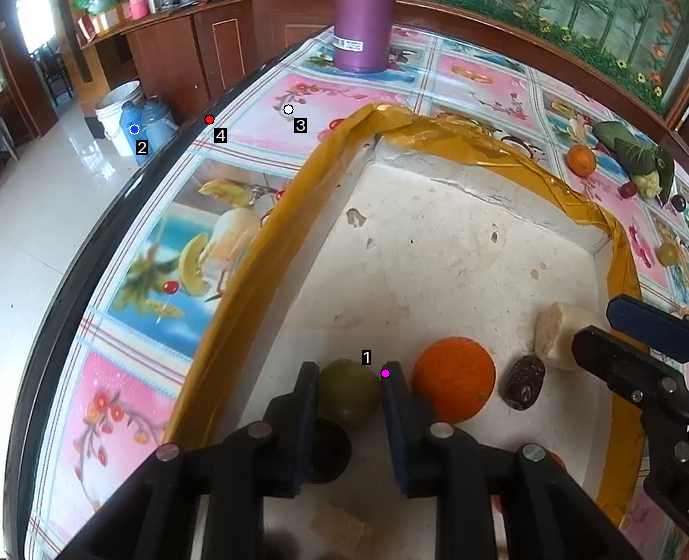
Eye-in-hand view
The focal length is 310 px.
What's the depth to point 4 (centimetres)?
around 21.0 centimetres
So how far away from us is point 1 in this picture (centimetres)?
around 10.8 centimetres
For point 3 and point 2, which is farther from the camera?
point 2
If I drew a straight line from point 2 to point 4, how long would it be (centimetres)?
around 134.6 centimetres
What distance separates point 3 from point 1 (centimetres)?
around 22.5 centimetres
